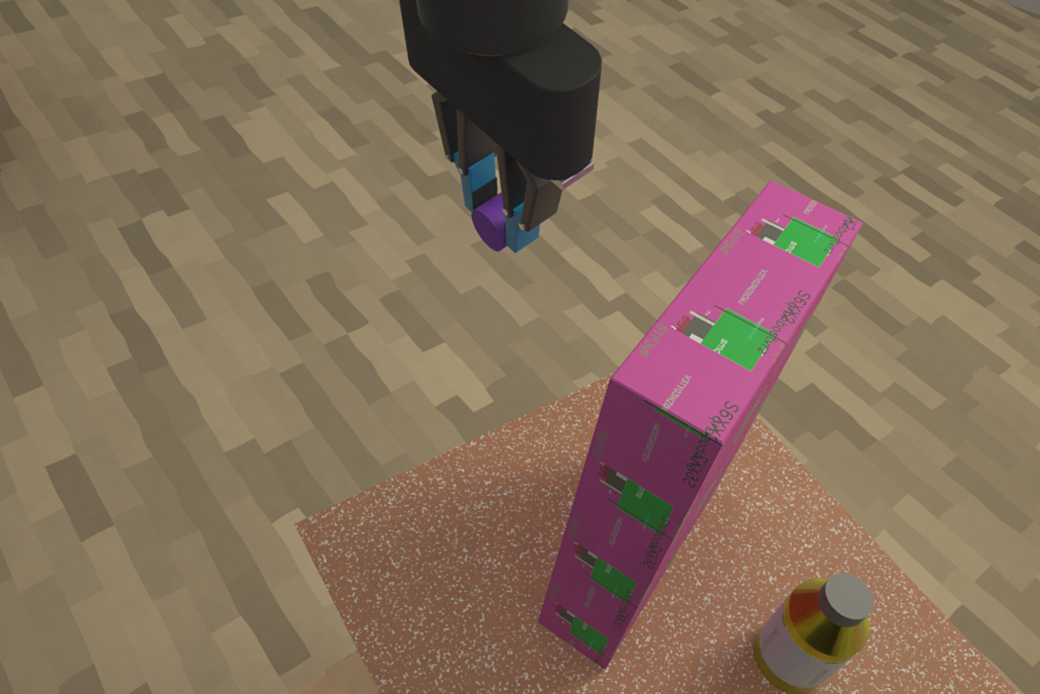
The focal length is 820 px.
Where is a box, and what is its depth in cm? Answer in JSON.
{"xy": [687, 412], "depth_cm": 36.1}
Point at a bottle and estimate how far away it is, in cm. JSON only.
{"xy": [814, 632], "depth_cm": 51.8}
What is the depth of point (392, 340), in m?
1.572
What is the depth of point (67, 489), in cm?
131.1
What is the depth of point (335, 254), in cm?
170.4
